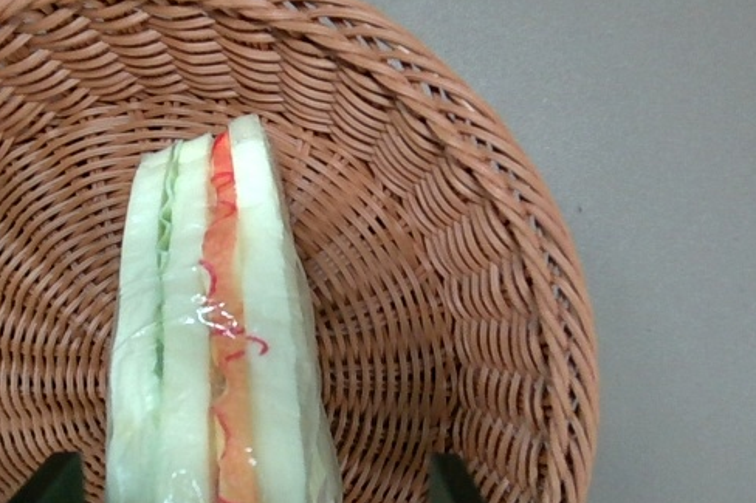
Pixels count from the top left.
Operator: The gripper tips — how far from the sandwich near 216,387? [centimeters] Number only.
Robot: 3.0
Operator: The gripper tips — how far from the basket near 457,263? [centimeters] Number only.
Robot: 10.2
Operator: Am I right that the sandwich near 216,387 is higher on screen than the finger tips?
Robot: yes
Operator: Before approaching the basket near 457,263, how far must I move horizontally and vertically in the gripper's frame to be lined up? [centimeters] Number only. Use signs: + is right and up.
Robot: 6.7, 4.5
